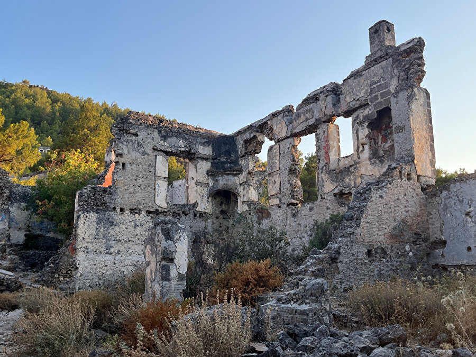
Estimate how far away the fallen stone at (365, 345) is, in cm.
451.6
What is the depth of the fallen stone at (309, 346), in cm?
469.9
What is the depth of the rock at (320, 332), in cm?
513.3
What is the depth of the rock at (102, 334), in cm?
725.8
